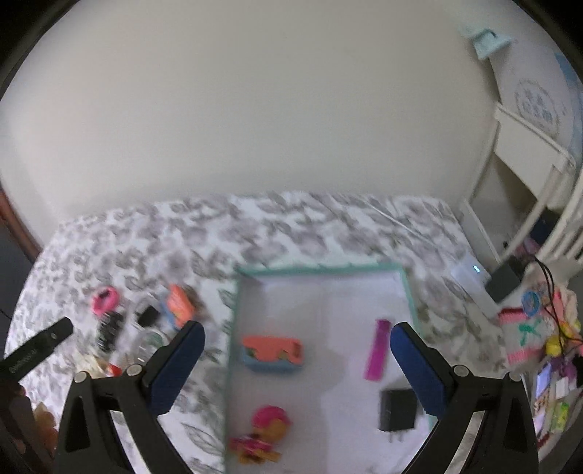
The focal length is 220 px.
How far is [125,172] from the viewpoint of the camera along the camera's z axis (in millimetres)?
425

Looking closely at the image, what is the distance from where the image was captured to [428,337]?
0.843 ft

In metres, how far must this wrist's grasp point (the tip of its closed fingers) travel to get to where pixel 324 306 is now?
0.172

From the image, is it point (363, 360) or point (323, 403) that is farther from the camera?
point (363, 360)

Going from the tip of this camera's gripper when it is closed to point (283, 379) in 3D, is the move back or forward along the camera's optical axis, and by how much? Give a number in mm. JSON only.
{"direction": "forward", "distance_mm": 107}

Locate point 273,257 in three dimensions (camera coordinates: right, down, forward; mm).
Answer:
(-35, 1, 352)

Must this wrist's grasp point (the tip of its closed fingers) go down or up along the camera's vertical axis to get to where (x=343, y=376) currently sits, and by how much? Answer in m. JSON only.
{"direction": "down", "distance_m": 0.105}

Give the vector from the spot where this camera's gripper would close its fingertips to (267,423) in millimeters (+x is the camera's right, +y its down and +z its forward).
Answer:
(-29, 127, 46)

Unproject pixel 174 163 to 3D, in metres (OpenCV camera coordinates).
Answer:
(-0.273, -0.211, 0.421)

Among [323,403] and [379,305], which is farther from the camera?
[379,305]

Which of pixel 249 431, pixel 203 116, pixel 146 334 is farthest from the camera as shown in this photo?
pixel 203 116

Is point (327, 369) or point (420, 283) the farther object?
point (420, 283)

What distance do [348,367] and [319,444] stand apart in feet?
0.332

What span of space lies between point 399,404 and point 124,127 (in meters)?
0.701

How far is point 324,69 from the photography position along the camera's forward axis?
28.6cm

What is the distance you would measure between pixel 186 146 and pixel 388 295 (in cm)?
47.5

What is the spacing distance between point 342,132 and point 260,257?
28.0 cm

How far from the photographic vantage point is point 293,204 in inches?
17.00

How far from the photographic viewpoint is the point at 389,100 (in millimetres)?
316

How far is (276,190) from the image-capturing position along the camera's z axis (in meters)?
0.473

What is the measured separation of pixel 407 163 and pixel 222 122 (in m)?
0.388

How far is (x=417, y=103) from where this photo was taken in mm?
308

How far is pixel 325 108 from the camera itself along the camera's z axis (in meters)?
0.341

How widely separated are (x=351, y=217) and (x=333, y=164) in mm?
118

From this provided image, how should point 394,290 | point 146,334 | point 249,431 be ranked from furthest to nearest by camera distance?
point 394,290 > point 146,334 > point 249,431

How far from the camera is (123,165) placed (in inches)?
16.15

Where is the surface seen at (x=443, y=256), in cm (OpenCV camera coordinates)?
(26.7, -0.1, 34.1)
